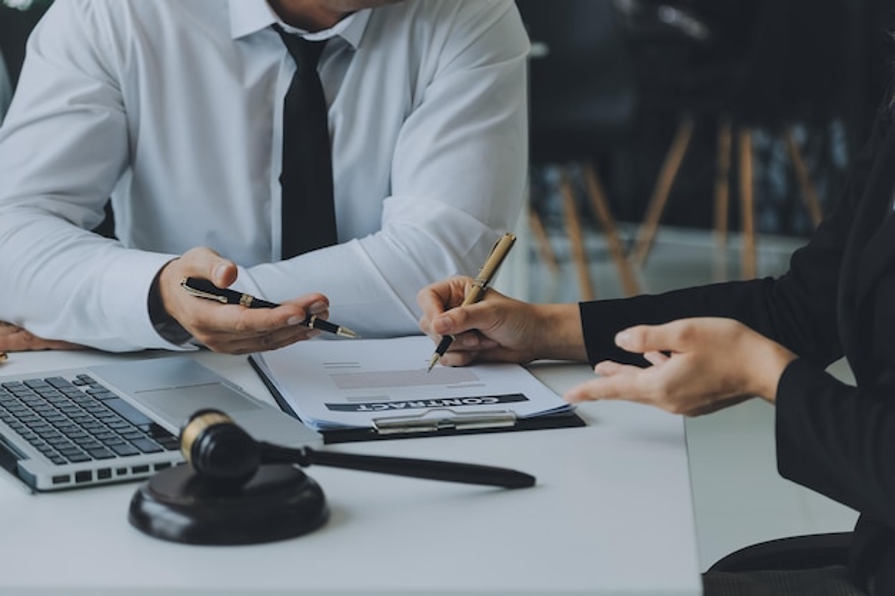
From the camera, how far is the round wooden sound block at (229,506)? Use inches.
Approximately 48.0 inches.
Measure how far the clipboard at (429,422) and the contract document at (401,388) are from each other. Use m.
Approximately 0.101 metres.
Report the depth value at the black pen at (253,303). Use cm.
Approximately 160.7 centimetres.
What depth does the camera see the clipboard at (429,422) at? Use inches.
Approximately 56.0 inches.
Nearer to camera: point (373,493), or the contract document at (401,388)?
Point (373,493).
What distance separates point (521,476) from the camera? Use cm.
Approximately 130.8 centimetres.
